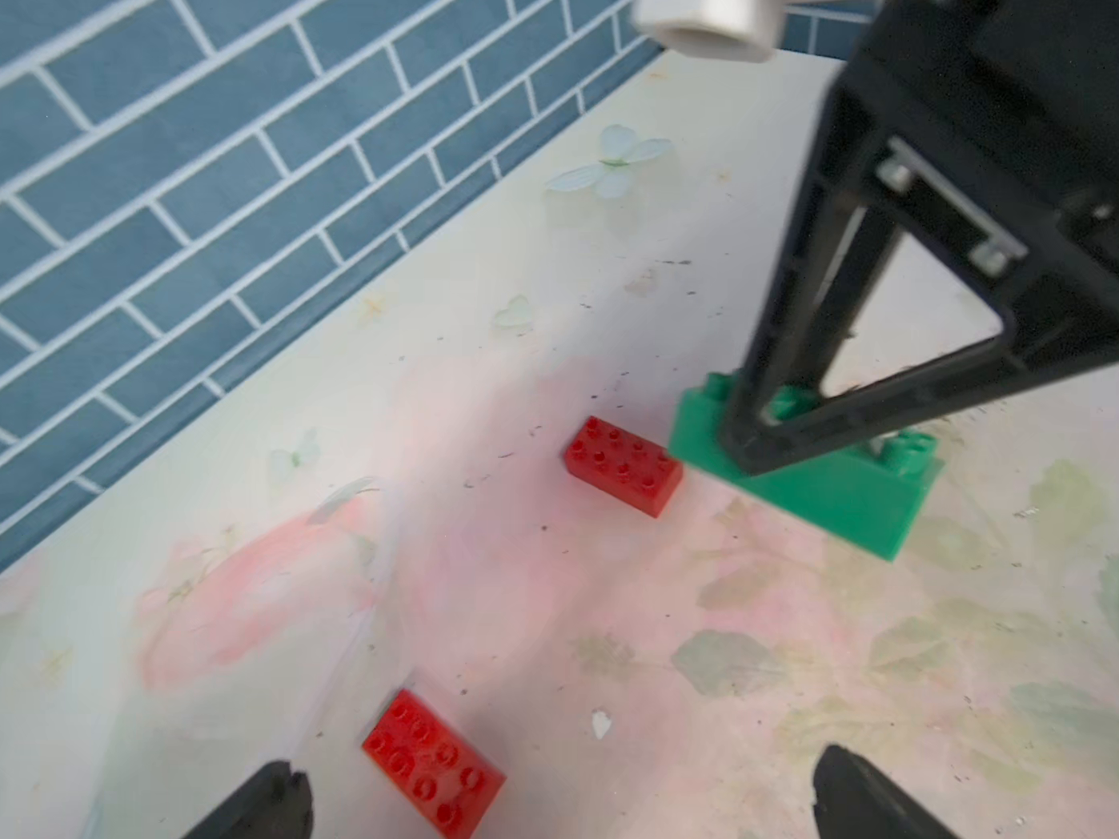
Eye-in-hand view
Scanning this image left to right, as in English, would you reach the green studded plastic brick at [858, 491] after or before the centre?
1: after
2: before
1
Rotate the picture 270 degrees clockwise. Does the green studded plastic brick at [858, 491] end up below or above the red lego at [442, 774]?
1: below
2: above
2
